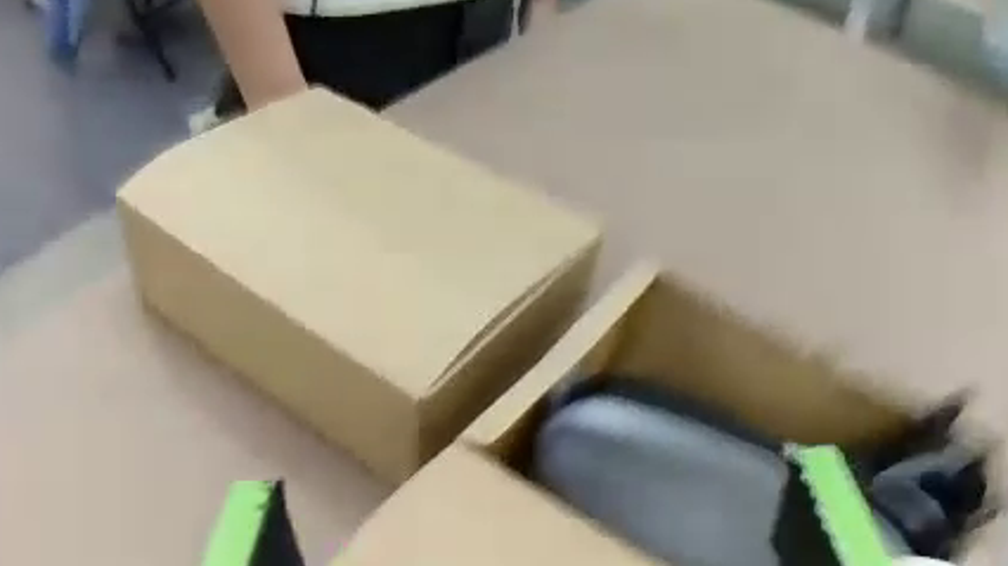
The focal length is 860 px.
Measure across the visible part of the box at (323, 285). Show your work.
Real size: about 18.6 cm
Endpoints: (254, 382), (427, 142)
Size in the image = sqrt((427 - 254)^2 + (382 - 142)^2) = 296 px
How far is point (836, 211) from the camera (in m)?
0.72
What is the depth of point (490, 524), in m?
0.35
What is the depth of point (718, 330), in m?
0.49
